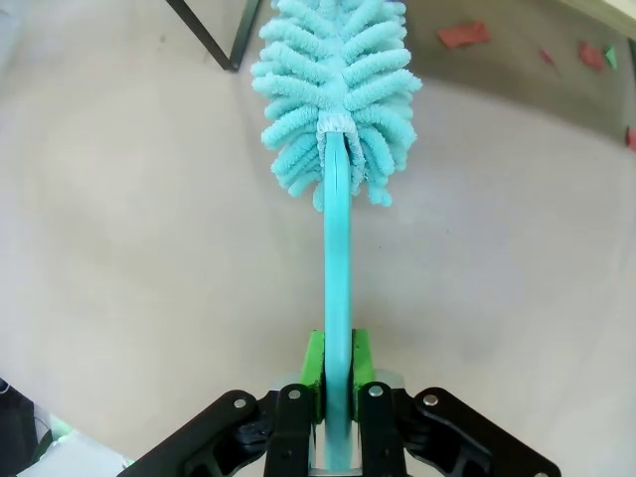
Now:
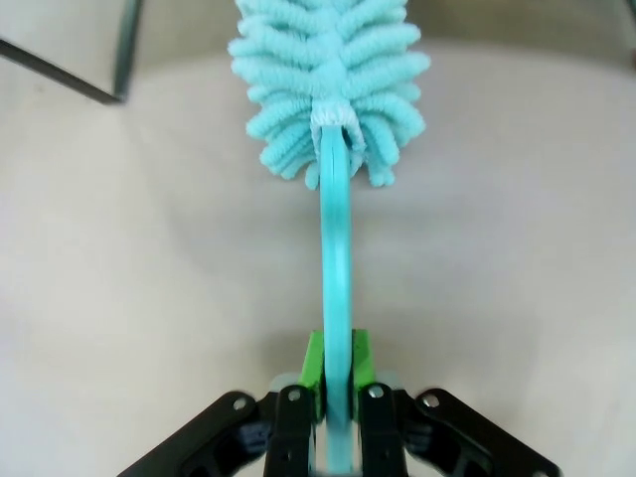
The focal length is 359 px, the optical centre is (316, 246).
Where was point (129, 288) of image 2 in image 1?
[206, 207]
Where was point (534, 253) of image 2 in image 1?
[507, 256]
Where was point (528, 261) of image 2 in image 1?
[502, 260]
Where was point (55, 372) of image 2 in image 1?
[110, 263]
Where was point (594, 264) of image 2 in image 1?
[555, 279]
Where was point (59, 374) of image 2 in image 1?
[114, 265]
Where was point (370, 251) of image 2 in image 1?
[391, 222]
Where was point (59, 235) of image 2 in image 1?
[155, 154]
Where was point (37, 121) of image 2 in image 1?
[156, 64]
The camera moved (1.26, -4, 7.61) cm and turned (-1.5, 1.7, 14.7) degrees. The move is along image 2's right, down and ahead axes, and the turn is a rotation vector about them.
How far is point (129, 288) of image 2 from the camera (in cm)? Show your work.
Same point in image 1: (206, 207)
Lens distortion: too large to triangulate
Estimated depth ≈ 20.1 cm
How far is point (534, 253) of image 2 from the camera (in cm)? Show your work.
Same point in image 1: (507, 256)
Lens distortion: too large to triangulate
Estimated depth ≈ 18.0 cm
